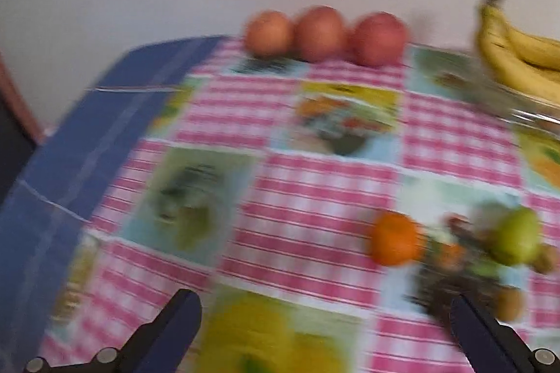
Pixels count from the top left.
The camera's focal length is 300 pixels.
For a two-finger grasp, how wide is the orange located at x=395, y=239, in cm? 4 centimetres
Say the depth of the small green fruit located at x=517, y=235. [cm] 18 centimetres
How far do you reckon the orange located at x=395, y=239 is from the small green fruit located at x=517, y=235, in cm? 9 centimetres
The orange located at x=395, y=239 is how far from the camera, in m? 0.19 metres
